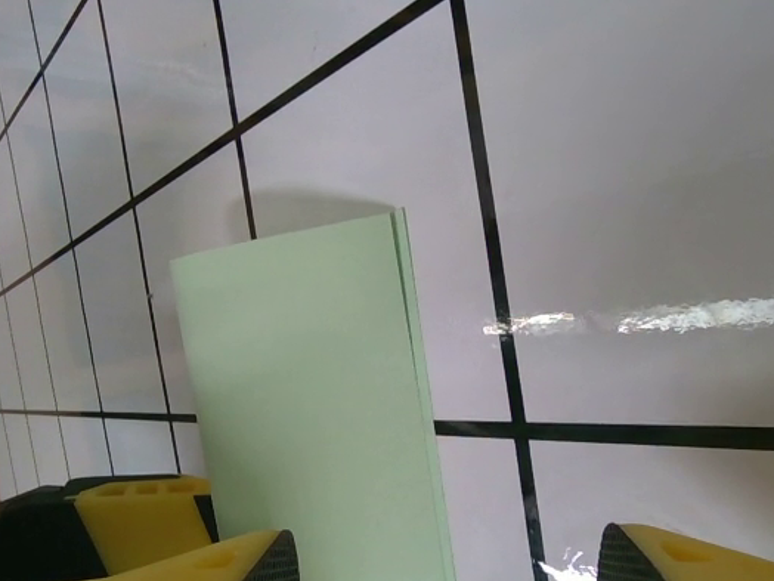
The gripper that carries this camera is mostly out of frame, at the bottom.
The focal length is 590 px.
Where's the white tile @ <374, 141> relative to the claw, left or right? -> Left
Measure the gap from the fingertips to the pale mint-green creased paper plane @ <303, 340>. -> 10.3 cm
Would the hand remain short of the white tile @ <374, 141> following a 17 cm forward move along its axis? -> No
